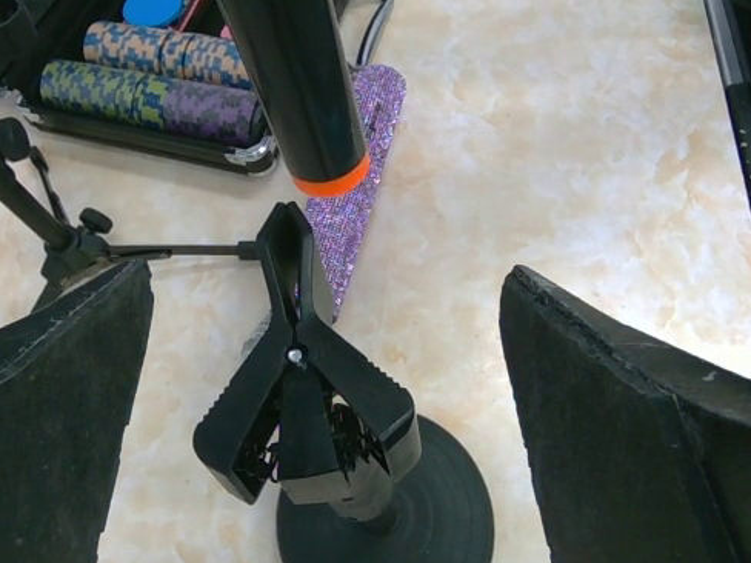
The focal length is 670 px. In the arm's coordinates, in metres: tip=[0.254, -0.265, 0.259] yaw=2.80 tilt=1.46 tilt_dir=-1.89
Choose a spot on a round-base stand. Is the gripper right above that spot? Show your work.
Round-base stand: pixel (440, 534)
Going straight down, the gripper lands at: (335, 319)
Offset right in the picture ~ 0.013 m
Offset up in the picture ~ -0.024 m
Picture right, in the arm's axes = (cos(yaw), sin(yaw)) = (cos(2.80), sin(2.80)) = (-0.942, 0.335)
Picture up, in the arm's axes = (-sin(yaw), cos(yaw)) = (-0.335, -0.942)
Move = offset right * picture right + offset up * picture up = 0.013 * (-0.942, 0.335) + (-0.024) * (-0.335, -0.942) = (-0.004, 0.027) m
New position = tip + move = (0.254, -0.265) + (-0.004, 0.027) = (0.250, -0.238) m
Distance to move = sqrt((-0.004)**2 + 0.027**2) = 0.027 m
Lined up (within 0.02 m)? 0.027 >= 0.02, so no
